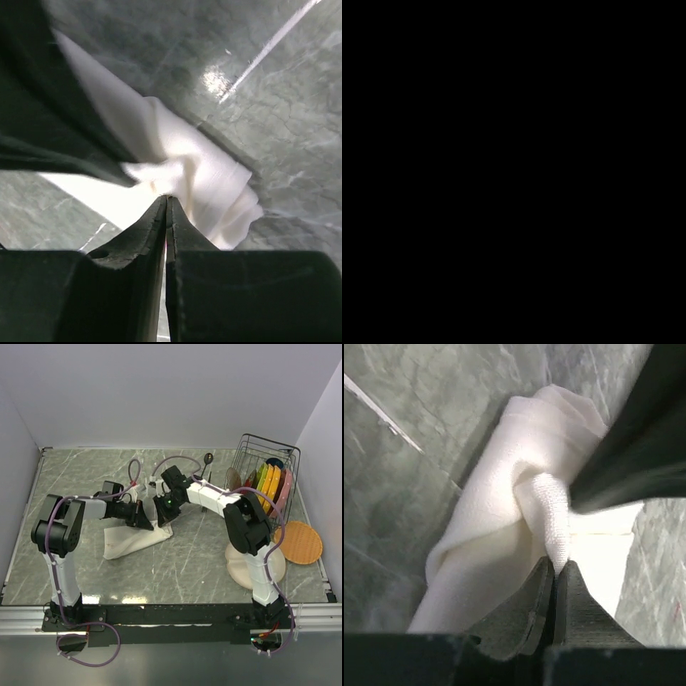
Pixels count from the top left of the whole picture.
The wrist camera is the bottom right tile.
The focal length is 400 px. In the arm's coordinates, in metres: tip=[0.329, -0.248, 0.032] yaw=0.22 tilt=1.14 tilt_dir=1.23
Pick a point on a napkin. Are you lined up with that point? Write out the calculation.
Napkin: at (496, 509)
Where the gripper would land if it went straight down: (521, 564)
Offset right in the image ≈ -0.023 m
Offset up in the image ≈ 0.022 m
Image right, in the arm's axes = (cos(yaw), sin(yaw)) = (cos(0.22), sin(0.22)) = (0.976, 0.218)
Image up, in the arm's axes = (-sin(yaw), cos(yaw)) = (-0.218, 0.976)
Move = offset right * image right + offset up * image up = -0.023 * (0.976, 0.218) + 0.022 * (-0.218, 0.976) = (-0.027, 0.016) m
New position = tip + move = (0.329, -0.248) + (-0.027, 0.016) = (0.302, -0.232) m
Length of the move = sqrt((-0.027)^2 + 0.016^2) = 0.031 m
Lined up (within 0.02 m)? 0.031 >= 0.02, so no
